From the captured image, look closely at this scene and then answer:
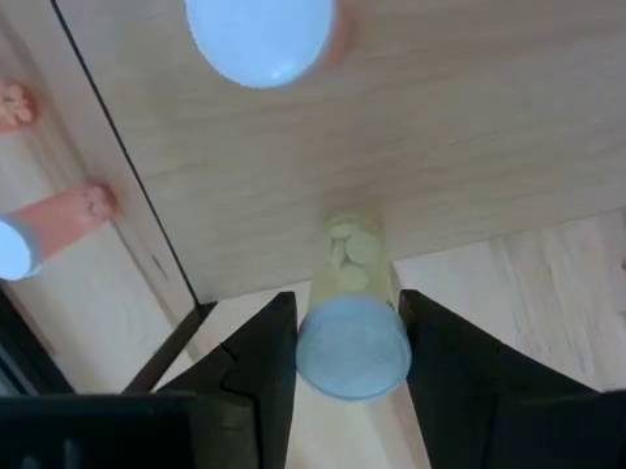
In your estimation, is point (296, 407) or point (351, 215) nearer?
point (351, 215)

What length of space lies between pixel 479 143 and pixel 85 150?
6.92 inches

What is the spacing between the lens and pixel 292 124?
136 millimetres

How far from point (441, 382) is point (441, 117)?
8.2cm

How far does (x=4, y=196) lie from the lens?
0.713ft

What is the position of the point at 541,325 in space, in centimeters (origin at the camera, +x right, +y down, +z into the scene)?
(10.9, 4.3, 20.1)

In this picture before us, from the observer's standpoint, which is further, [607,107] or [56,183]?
[56,183]

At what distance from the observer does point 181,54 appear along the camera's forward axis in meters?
0.133

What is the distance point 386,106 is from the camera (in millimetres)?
130

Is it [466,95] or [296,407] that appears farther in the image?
[296,407]

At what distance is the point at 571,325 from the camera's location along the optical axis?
0.199 metres

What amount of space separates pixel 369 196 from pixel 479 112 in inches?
1.63

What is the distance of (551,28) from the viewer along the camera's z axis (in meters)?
0.116

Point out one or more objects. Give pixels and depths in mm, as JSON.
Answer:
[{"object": "medicine bottle", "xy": [351, 261], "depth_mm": 113}]

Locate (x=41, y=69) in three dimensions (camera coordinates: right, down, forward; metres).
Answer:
(-0.124, -0.075, 0.189)

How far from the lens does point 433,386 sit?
8.1 centimetres

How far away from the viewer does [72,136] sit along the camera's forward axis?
0.199 m

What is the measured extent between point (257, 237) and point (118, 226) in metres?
0.100
